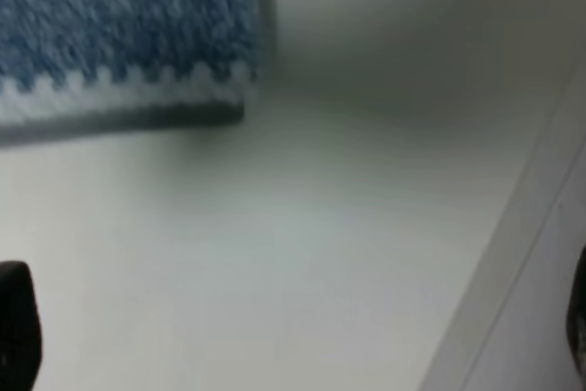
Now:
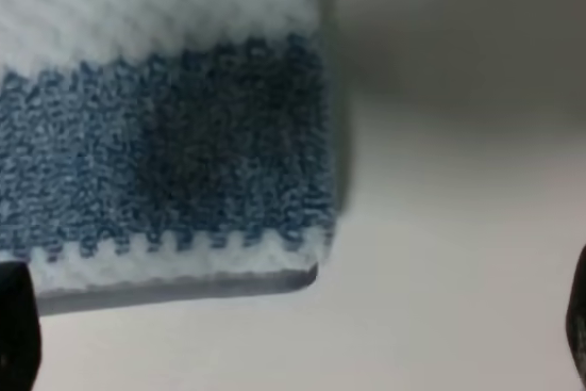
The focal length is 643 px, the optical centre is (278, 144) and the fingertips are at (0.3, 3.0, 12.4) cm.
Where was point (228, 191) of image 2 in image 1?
[161, 29]
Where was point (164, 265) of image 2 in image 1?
[99, 99]
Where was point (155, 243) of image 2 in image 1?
[91, 78]
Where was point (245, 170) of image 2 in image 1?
[176, 10]
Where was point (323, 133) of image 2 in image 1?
out of view
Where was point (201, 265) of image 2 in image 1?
[135, 98]
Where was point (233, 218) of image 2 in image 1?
[165, 55]
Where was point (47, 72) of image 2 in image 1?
out of view
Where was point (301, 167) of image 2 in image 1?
[227, 3]
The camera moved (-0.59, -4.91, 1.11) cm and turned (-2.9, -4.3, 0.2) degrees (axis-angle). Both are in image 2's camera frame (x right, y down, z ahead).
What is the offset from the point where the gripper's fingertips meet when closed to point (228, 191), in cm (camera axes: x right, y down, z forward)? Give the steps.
Match in image 1: (161, 29)
Lens distortion: small
With the camera's turn undone = (161, 29) rotated by (2.9, 4.3, -0.2) degrees = (209, -3)
Disparity in y = -3 − 191 = -194 px
Pixels from centre = -3 − 144 = -147 px
Depth = (focal length × move down − pixels from centre × move ahead) / disparity = (643 × (-4.91) − (-147) × 1.11) / (-194) = (-3157.13 − (-163.17)) / (-194) = -2993.96 / (-194) = 15.4 cm
Right of the camera = (x − centre x) × depth / focal length = (228 − 278) × 15.4 / 643 = -1.2 cm
Down from the camera = (y − centre y) × depth / focal length = (191 − 144) × 15.4 / 643 = 1.1 cm
Offset = (right, down, depth) − fingertips = (-1.2, 1.1, 15.4) − (0.3, 3.0, 12.4) = (-1.5, -1.9, 3.0) cm
Would closing now pinch that exact spot? no
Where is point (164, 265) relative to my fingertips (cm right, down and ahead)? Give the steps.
Match in image 1: (99, 99)
Lens distortion: small
With the camera's turn undone = (99, 99) rotated by (2.9, 4.3, -0.2) degrees = (149, 68)
Disparity in y = 68 − 265 = -197 px
Pixels from centre = 68 − 144 = -76 px
Depth = (focal length × move down − pixels from centre × move ahead) / disparity = (643 × (-4.91) − (-76) × 1.11) / (-197) = (-3157.13 − (-84.36)) / (-197) = -3072.77 / (-197) = 15.6 cm
Right of the camera = (x − centre x) × depth / focal length = (164 − 278) × 15.6 / 643 = -2.8 cm
Down from the camera = (y − centre y) × depth / focal length = (265 − 144) × 15.6 / 643 = 2.9 cm
Offset = (right, down, depth) − fingertips = (-2.8, 2.9, 15.6) − (0.3, 3.0, 12.4) = (-3.1, -0.1, 3.2) cm
Would closing now pinch that exact spot? no
